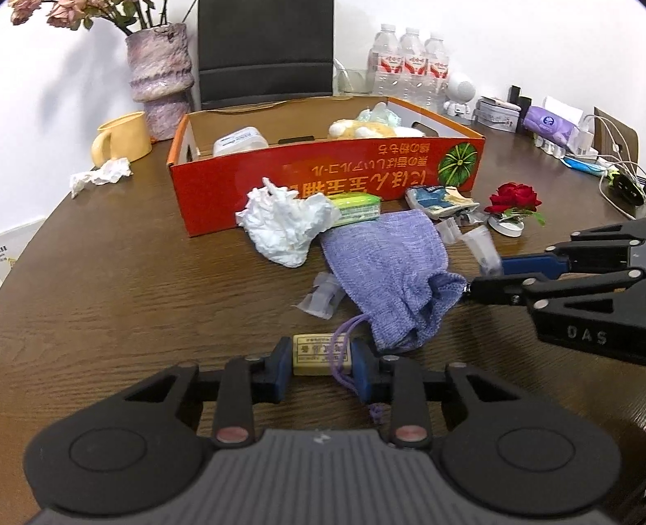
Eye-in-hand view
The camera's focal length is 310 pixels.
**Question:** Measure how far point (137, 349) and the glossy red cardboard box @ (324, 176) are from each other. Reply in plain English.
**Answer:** Around 20.6 cm, point to point.

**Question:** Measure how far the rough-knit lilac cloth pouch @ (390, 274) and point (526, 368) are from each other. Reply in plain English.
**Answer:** Around 11.3 cm, point to point.

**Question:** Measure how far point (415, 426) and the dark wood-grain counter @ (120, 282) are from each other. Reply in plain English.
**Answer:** Around 24.7 cm, point to point.

